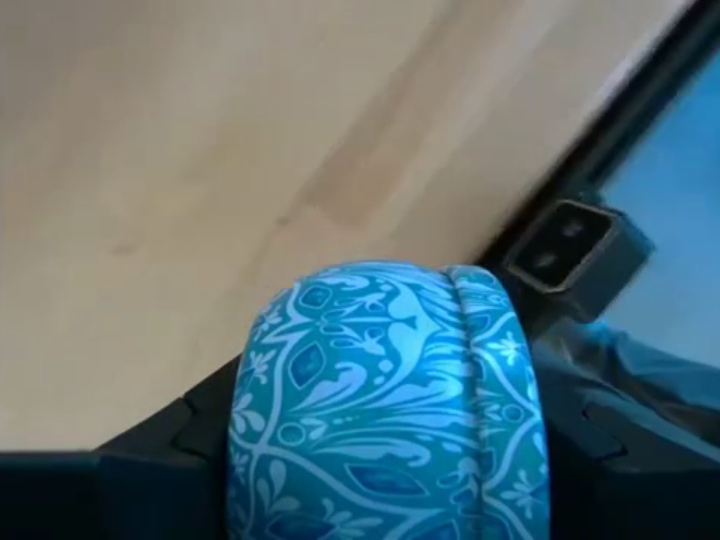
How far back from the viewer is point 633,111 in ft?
0.844

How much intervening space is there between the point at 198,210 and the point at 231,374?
0.508ft

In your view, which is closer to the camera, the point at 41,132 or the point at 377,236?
the point at 41,132

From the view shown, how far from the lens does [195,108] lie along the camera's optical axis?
0.683 ft

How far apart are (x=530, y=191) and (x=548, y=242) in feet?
0.121

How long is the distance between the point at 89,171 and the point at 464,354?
199 mm

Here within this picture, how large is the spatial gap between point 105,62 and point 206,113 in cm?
4.5

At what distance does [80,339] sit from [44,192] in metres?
0.070

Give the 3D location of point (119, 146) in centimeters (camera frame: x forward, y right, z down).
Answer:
(20.4, -10.5, -5.4)

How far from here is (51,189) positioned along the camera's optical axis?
0.662 feet

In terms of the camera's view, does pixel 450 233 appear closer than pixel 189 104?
No

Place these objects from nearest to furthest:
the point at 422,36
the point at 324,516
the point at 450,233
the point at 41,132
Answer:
the point at 324,516, the point at 41,132, the point at 422,36, the point at 450,233

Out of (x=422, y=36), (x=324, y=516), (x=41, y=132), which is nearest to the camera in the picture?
(x=324, y=516)

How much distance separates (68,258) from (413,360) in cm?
20.3

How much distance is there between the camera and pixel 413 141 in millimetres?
237

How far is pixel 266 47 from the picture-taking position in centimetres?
20.9

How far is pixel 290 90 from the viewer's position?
0.217m

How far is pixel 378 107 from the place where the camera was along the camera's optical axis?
22.8 cm

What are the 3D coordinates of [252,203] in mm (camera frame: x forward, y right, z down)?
(225, -51, -31)

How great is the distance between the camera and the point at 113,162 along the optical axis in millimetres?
205

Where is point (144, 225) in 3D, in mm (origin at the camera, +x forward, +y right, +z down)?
(215, -99, -20)

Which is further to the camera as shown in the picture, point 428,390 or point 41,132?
point 41,132

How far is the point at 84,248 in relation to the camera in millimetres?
211
